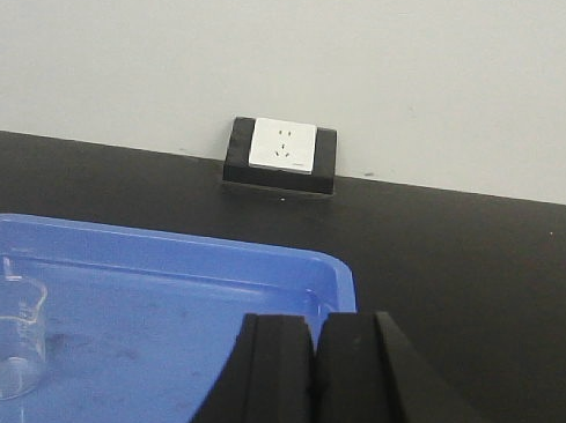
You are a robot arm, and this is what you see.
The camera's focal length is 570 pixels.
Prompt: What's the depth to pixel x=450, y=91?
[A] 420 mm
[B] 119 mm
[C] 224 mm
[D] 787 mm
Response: D

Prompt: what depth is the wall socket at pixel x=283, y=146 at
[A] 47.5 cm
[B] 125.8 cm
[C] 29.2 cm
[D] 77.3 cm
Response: D

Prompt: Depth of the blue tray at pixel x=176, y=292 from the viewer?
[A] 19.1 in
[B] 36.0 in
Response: A

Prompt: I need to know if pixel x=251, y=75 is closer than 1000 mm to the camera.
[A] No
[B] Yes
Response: B

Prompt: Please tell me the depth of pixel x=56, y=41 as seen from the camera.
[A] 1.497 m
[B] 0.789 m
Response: B

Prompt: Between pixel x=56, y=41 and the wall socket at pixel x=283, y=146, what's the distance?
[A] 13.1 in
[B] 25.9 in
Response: A

